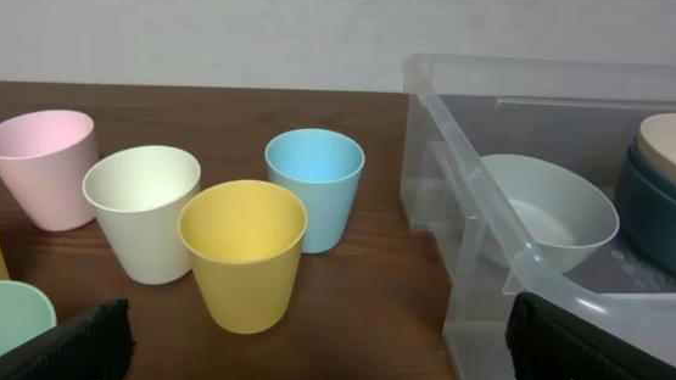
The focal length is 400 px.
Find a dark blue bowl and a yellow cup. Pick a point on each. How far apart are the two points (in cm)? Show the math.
Dark blue bowl: pixel (659, 223), depth: about 30.6 cm
Yellow cup: pixel (242, 219), depth: about 27.9 cm
Offset in the image plane: about 32.0 cm
Depth offset = 30.6 - 27.9 = 2.7 cm
Distance = sqrt(offset in the image plane^2 + depth offset^2) = sqrt(32.0^2 + 2.7^2) = 32.1 cm
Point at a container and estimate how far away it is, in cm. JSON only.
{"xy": [557, 112], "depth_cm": 36.8}
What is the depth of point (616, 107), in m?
0.367
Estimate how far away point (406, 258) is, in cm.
33.4
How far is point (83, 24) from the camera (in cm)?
54.1
